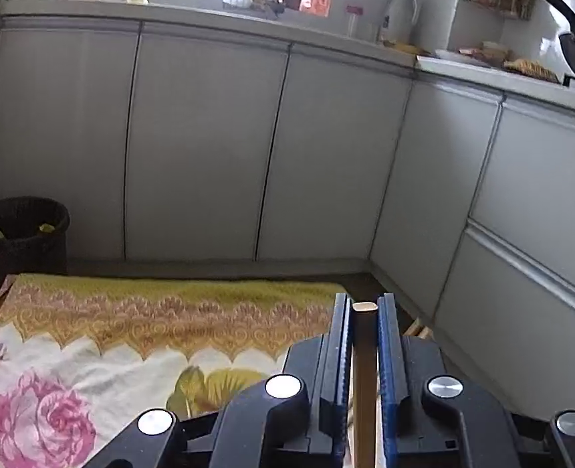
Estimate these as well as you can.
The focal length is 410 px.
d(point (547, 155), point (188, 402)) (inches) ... 31.0
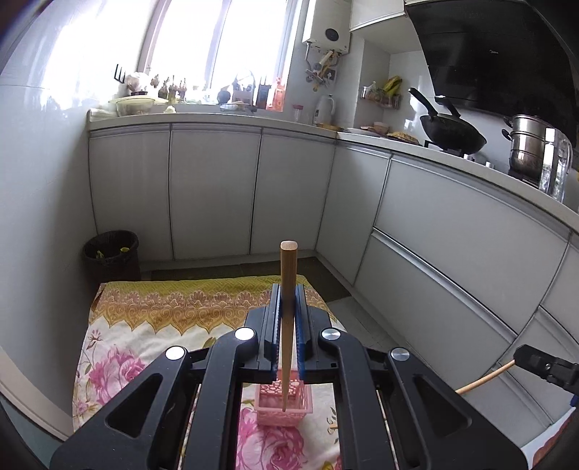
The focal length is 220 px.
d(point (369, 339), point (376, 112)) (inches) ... 55.0
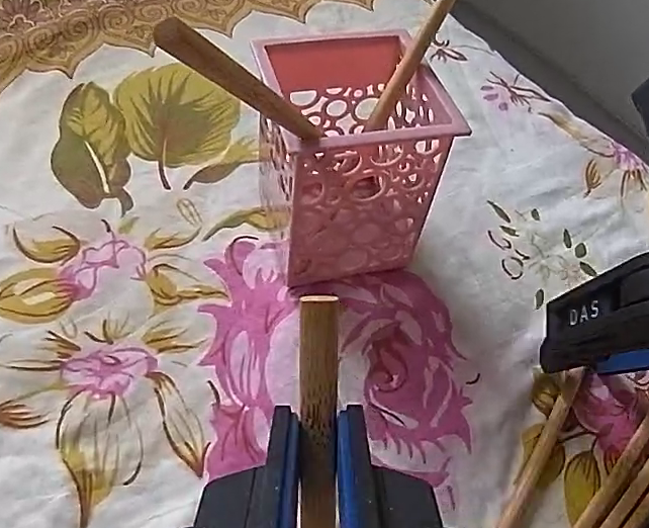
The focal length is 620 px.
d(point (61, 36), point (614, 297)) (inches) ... 16.3
